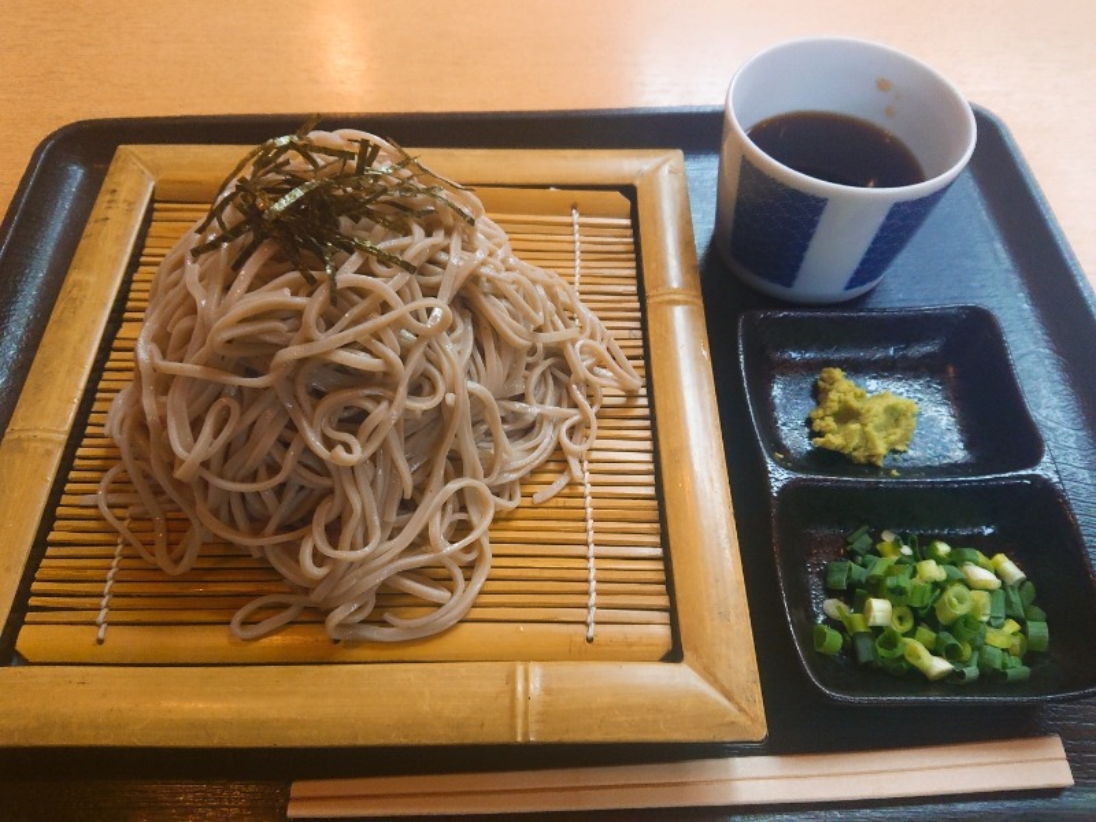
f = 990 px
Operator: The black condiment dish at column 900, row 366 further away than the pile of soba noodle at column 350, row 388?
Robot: Yes
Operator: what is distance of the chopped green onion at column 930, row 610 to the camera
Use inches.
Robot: The depth is 10.5 inches.
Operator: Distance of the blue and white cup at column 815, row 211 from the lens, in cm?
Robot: About 29.2 centimetres.
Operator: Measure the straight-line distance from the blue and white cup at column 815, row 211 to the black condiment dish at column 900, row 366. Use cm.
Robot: Best guess: 6.3 centimetres.
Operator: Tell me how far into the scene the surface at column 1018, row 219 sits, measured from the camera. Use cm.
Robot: About 34.8 centimetres from the camera.
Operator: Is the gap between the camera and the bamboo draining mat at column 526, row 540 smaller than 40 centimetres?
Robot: Yes
